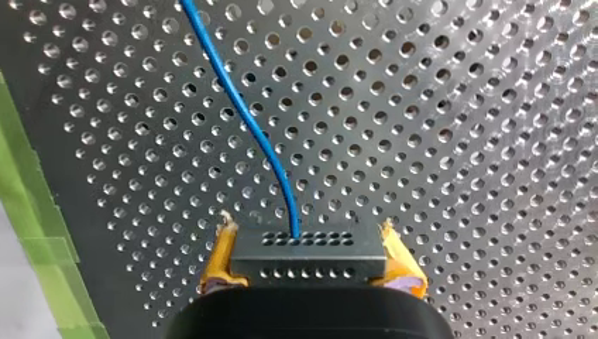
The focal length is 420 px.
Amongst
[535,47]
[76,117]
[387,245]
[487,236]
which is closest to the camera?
[387,245]

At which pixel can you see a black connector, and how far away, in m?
(306,259), 0.112 m

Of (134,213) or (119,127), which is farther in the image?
(134,213)

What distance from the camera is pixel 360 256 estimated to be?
112 millimetres

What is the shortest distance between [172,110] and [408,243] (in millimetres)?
196

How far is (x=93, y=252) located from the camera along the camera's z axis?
339 millimetres

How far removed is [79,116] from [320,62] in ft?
0.549

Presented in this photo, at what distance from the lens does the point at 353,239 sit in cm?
11.9

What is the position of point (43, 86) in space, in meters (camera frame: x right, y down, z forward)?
(-0.170, -0.062, 0.282)

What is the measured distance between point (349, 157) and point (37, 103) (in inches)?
8.42

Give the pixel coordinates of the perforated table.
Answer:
(459, 105)

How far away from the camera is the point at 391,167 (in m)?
0.296

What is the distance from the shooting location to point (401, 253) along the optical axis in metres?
0.120

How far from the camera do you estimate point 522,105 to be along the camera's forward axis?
0.908ft

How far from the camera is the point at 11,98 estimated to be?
286mm

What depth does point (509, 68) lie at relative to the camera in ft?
0.868

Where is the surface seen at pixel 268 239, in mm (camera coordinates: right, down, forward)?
(-9, 16, 120)

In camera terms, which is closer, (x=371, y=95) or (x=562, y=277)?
(x=371, y=95)

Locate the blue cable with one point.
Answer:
(247, 119)

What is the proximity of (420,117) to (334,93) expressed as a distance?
0.059 m
